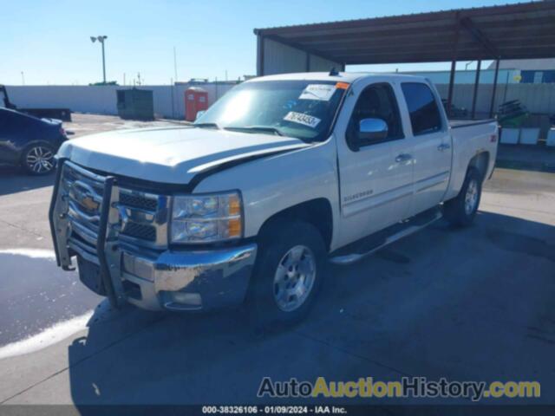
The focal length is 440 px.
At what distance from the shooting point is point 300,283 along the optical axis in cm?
375

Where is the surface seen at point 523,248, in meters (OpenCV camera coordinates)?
(3.22, 0.53, 5.80)

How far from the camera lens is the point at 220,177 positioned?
2.93m

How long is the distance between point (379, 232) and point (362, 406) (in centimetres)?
240

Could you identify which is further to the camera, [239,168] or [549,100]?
[549,100]

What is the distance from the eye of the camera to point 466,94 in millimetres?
21141

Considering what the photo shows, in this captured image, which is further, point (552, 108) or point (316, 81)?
point (552, 108)

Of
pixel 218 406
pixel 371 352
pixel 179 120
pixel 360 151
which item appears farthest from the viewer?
pixel 179 120

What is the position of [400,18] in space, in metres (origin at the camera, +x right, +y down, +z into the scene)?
(3.47, -5.35, 12.51)

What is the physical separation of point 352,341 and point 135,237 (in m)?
1.86

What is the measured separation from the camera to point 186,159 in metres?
2.98

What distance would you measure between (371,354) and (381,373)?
0.71ft

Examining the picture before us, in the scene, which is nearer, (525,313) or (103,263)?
(103,263)

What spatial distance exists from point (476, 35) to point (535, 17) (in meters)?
2.09

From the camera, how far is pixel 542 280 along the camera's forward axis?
4.80 meters

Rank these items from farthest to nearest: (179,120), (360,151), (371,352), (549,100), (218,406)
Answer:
(179,120), (549,100), (360,151), (371,352), (218,406)

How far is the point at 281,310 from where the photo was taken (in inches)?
140

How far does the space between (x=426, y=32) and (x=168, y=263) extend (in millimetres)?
13768

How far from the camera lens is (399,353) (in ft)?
11.1

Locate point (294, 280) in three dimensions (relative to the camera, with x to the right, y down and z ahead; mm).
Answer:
(141, 605, 3697)

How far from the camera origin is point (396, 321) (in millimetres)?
3869

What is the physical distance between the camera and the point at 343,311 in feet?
13.2

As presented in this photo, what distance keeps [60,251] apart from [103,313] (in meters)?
0.69
